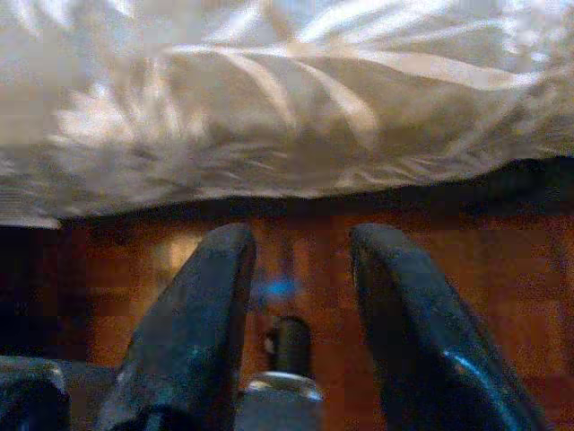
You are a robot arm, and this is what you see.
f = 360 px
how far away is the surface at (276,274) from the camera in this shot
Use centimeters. 69.9
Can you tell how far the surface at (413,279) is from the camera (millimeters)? 68
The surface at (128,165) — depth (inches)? 13.4
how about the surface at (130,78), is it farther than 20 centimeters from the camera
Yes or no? Yes
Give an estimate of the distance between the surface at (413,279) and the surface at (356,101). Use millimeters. 241
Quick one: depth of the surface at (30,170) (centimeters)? 33.6
